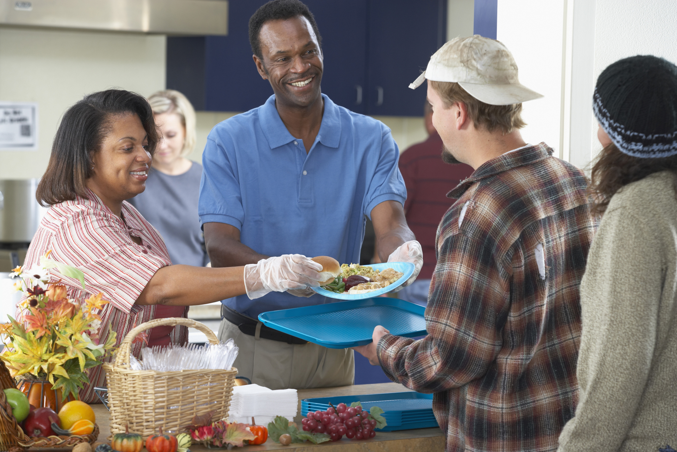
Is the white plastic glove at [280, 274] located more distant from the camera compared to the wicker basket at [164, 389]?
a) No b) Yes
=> b
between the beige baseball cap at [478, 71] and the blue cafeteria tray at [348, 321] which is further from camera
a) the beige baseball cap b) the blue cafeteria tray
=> b
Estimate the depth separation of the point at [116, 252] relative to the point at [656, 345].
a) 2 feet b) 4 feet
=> a
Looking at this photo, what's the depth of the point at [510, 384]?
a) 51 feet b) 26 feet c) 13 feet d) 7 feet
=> d
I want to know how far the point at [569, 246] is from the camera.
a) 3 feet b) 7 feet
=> b
